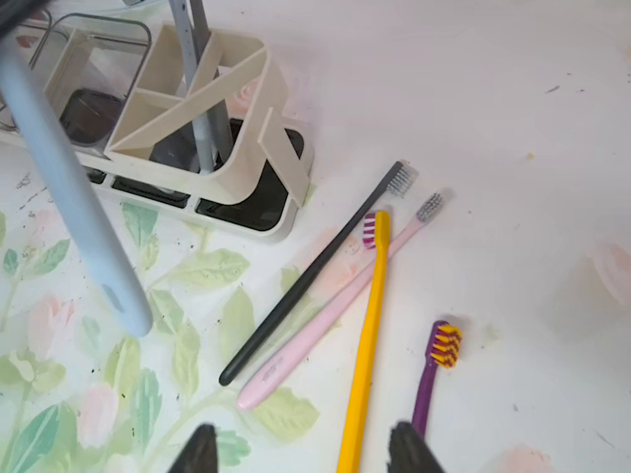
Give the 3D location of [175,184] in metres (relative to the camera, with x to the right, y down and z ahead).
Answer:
(-0.073, -0.026, 0.216)

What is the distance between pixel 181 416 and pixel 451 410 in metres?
0.173

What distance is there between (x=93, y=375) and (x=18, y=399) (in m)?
0.062

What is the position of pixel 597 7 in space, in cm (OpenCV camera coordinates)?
(20.8, -15.9, 30.9)

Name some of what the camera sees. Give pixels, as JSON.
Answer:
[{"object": "toothbrush", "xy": [57, 170]}]

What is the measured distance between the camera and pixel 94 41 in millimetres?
259

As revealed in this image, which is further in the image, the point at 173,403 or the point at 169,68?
the point at 173,403

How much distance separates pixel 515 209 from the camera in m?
0.284

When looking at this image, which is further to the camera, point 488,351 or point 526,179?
point 526,179

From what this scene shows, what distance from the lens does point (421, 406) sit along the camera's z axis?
0.861 ft

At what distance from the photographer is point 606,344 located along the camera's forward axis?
0.256 metres

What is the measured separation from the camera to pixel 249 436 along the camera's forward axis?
27.9 cm

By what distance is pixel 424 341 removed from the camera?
274 mm

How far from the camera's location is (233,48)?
22.2 centimetres

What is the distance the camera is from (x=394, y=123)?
0.315 meters

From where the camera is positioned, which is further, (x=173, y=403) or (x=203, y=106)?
(x=173, y=403)

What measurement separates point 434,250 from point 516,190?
0.220ft
